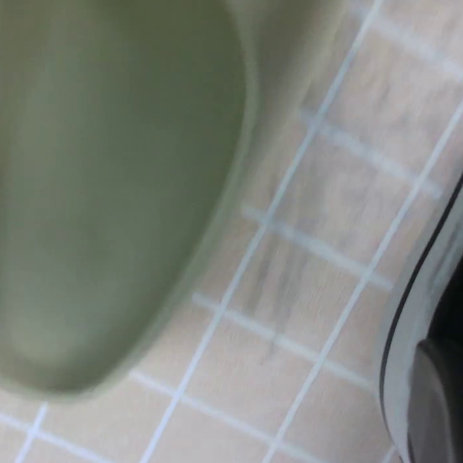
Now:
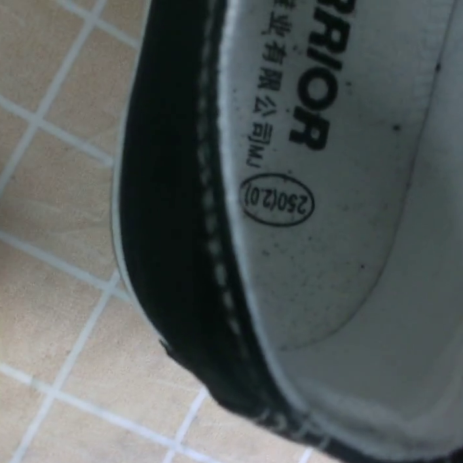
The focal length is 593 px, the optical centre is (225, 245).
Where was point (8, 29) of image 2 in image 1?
out of view
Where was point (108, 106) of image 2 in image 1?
out of view
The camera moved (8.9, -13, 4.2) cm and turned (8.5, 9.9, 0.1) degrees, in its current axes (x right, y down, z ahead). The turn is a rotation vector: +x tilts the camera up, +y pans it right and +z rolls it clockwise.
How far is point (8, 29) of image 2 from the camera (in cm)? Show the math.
In image 1: out of view, so can't triangulate
Estimated depth ≈ 20.9 cm
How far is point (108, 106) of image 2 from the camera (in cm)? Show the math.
In image 1: out of view, so can't triangulate
Estimated depth ≈ 21.6 cm
